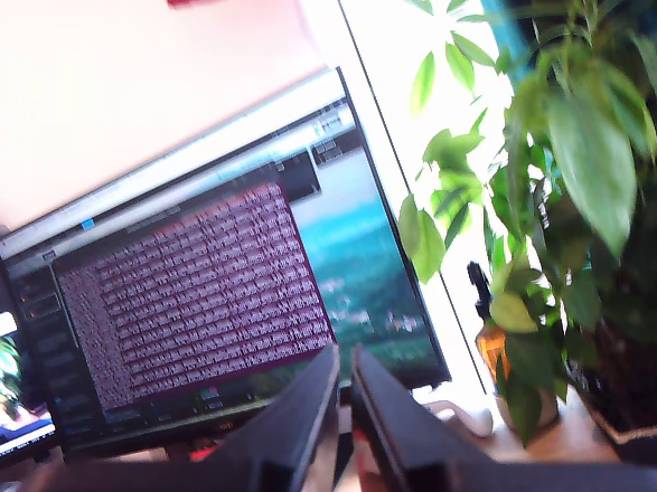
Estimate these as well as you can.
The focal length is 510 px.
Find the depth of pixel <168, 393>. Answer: 24.2 inches.
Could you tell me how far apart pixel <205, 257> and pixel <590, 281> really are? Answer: 15.2 inches.
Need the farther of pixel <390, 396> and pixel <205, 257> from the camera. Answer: Pixel <205, 257>.
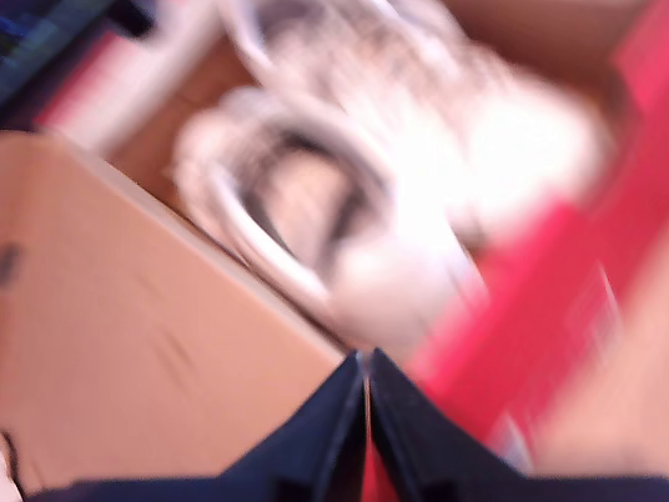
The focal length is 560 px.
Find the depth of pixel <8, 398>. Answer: 15.1 inches.
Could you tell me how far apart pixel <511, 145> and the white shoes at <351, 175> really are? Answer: 3.1 inches.
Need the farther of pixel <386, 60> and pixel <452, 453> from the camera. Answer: Pixel <386, 60>.
